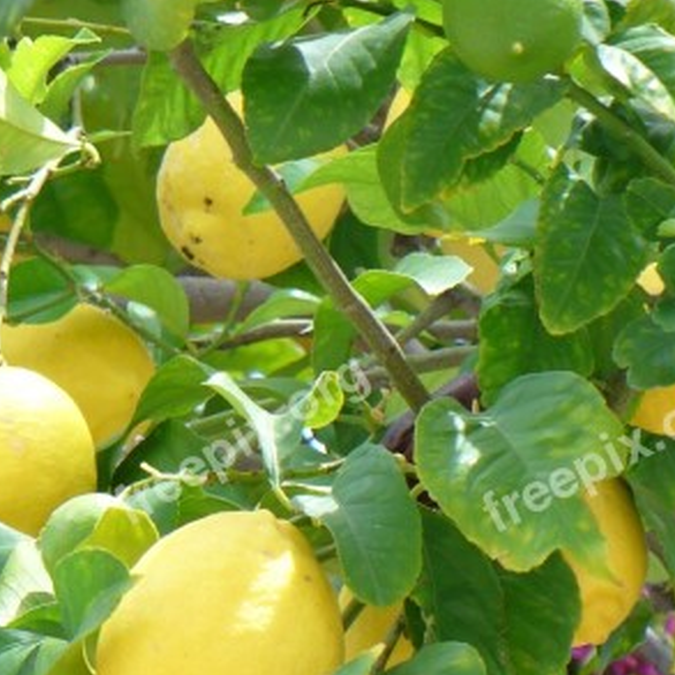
width across the green leaf near column 521, row 466: 5cm
